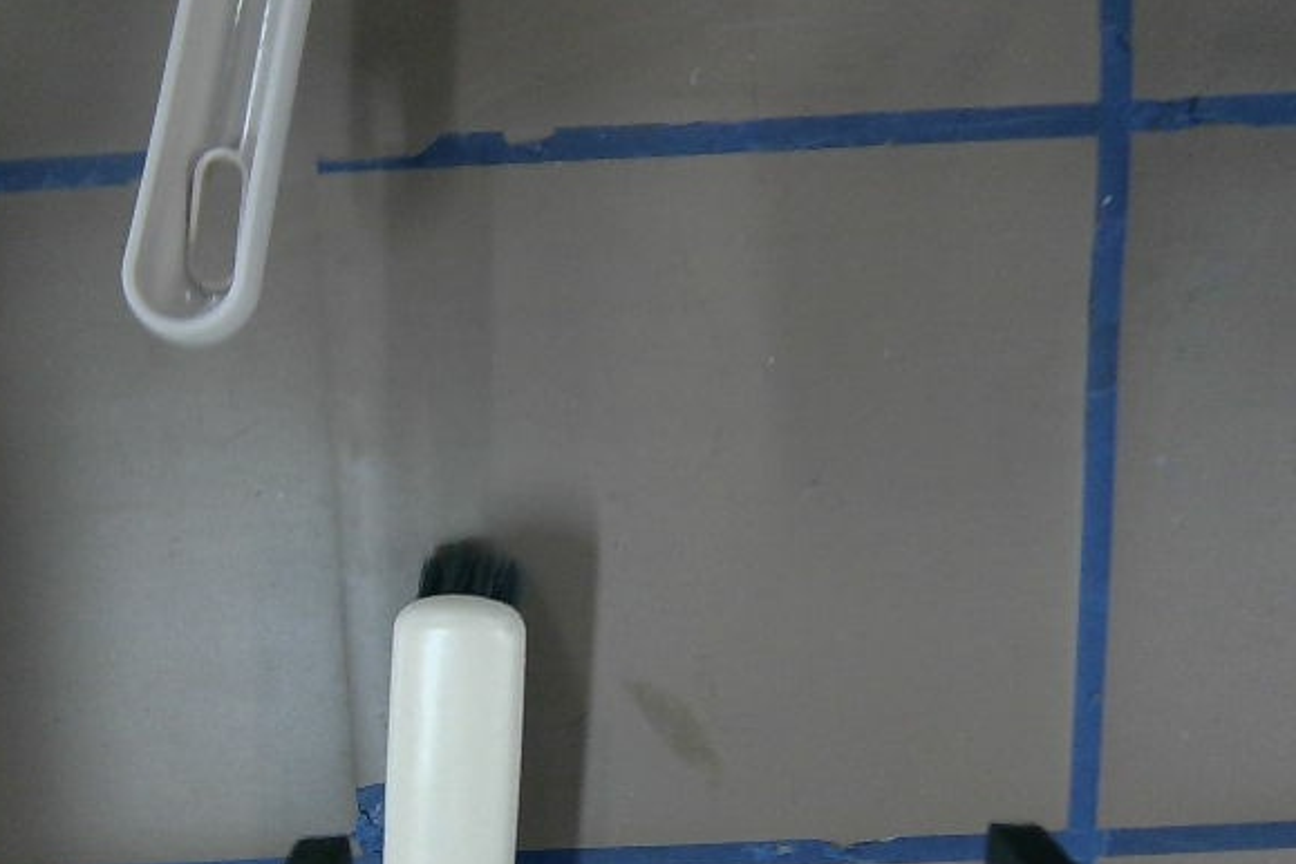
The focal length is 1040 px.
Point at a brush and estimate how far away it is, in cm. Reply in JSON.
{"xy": [457, 645], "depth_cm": 31.6}
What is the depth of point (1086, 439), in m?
0.355
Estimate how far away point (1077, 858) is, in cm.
37.7
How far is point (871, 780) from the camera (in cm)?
37.4
